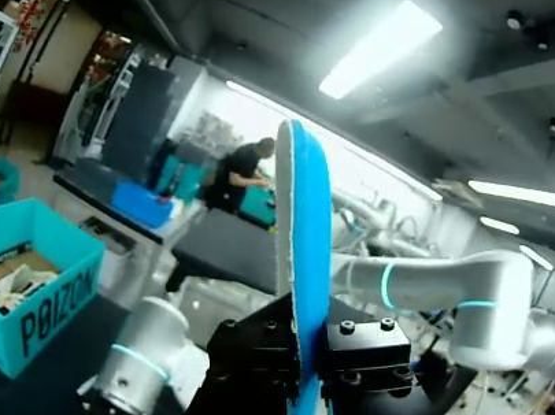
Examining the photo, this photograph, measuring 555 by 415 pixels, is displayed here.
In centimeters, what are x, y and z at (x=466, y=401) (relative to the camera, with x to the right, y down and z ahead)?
(181.0, 201.3, 195.0)

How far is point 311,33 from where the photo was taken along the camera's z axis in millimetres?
3056

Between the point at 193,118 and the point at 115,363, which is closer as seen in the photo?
the point at 115,363

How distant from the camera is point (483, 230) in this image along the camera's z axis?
494.8 centimetres

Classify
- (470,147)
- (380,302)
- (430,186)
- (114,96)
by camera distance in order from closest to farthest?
(380,302)
(470,147)
(114,96)
(430,186)

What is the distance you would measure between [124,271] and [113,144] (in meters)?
0.87

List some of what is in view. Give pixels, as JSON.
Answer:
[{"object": "insole", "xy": [303, 269]}]

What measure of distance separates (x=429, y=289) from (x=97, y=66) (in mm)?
5143

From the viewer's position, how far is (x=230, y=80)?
14.590 ft

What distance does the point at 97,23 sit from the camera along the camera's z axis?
3276 millimetres

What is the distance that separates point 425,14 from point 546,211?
4.21 m

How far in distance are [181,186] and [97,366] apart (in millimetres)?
1668

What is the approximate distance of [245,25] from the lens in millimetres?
3582

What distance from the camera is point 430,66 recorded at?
2423 millimetres

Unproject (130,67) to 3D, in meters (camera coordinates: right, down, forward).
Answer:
(-2.521, -2.270, 4.001)

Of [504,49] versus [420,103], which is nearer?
[504,49]

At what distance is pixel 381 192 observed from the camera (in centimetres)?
491.3

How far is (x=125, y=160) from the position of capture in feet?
5.86
